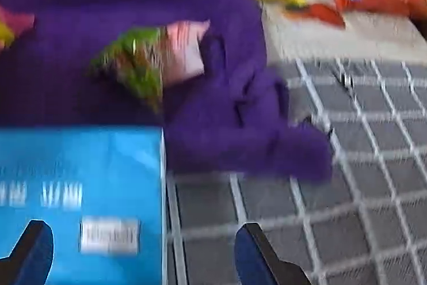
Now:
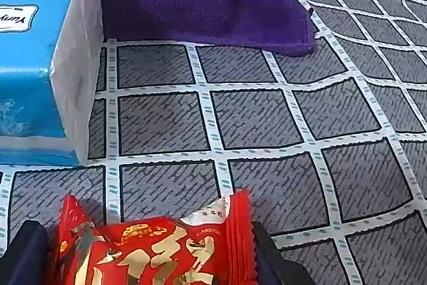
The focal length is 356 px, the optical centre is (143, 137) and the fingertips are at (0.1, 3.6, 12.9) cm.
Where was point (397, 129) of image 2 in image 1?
[384, 249]
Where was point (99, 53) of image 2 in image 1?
[165, 197]
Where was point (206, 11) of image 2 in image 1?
[246, 157]
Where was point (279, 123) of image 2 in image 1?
[298, 254]
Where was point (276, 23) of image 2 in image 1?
[301, 159]
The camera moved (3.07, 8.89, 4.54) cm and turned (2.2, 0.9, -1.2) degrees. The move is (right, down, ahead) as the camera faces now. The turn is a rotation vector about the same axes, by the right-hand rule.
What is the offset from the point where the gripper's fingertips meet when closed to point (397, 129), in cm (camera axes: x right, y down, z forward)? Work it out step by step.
Match in image 1: (384, 249)
Lens distortion: too large to triangulate
Depth by eye ≈ 14.5 cm
Right of the camera ≈ 12.7 cm
Down from the camera ≈ -0.4 cm
Offset = (right, down, depth) - fingertips = (12.7, -0.4, 14.5) - (0.1, 3.6, 12.9) = (12.6, -4.0, 1.6) cm
Would closing now pinch that exact spot? no
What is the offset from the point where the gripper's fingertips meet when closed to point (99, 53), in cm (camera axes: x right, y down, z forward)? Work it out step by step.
Match in image 1: (165, 197)
Lens distortion: small
Corrected for the turn = (165, 197) rotated by (-2.2, -0.9, 1.2) degrees = (158, 211)
Shift in y = 211 - 53 = 158 px
Pixels from centre = 211 - 137 = 74 px
Depth = (focal length × move down - pixels from centre × move ahead) / shift = (356 × 8.89 - 74 × 4.54) / 158 = (3164.84 - 335.96) / 158 = 2828.88 / 158 = 17.9 cm
Right of the camera = (x - centre x) × depth / focal length = (99 - 143) × 17.9 / 356 = -2.2 cm
Down from the camera = (y - centre y) × depth / focal length = (53 - 137) × 17.9 / 356 = -4.2 cm
Offset = (right, down, depth) - fingertips = (-2.2, -4.2, 17.9) - (0.1, 3.6, 12.9) = (-2.3, -7.8, 5.0) cm
Would closing now pinch that exact spot? no
